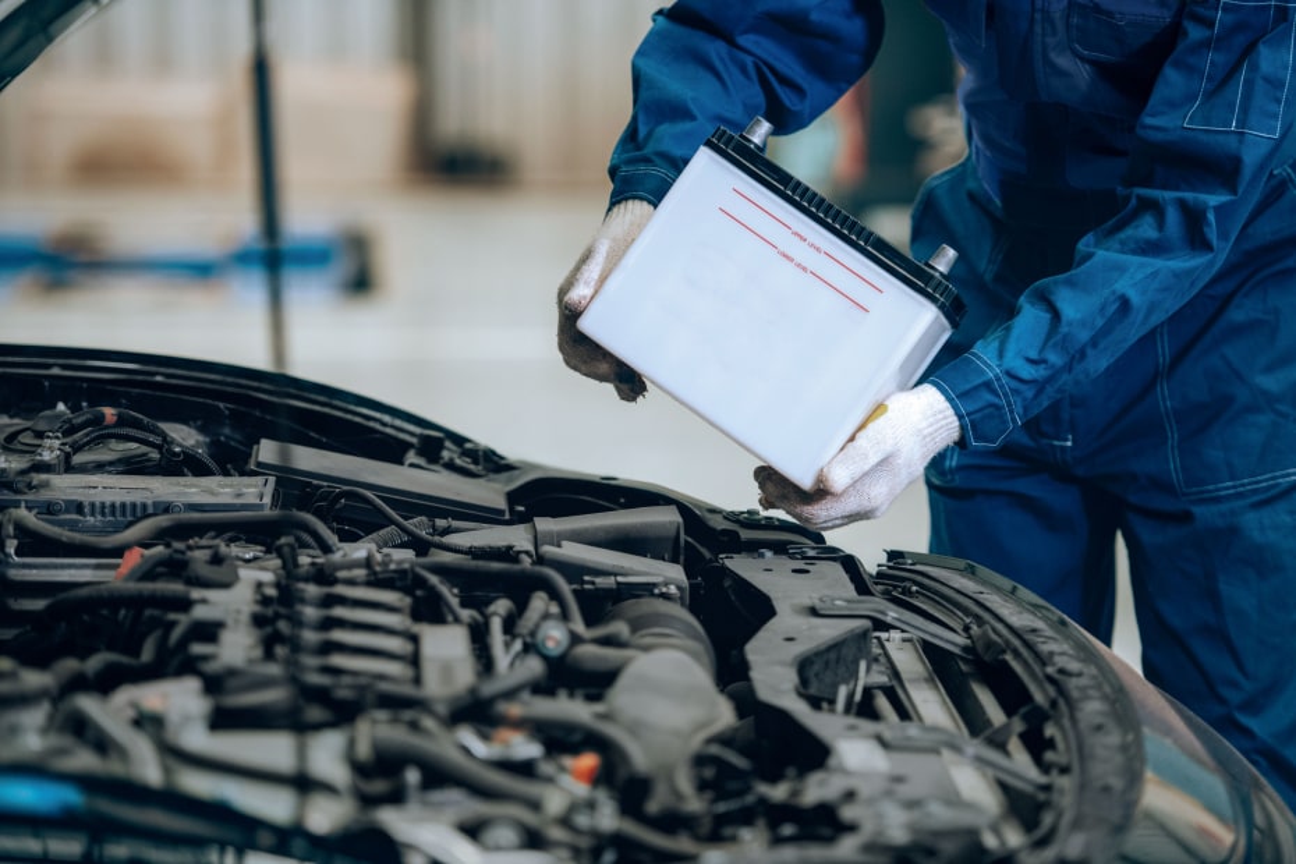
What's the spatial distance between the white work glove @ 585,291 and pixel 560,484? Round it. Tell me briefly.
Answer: Just about 0.2 m.
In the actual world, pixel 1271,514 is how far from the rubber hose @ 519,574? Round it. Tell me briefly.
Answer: Straight line: 0.7 m.
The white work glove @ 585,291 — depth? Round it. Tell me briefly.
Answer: Somewhere near 1.9 m.
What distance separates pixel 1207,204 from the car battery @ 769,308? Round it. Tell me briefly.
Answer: About 0.4 m, straight-line.
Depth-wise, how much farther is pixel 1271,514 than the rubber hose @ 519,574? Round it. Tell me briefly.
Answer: Just about 0.3 m.
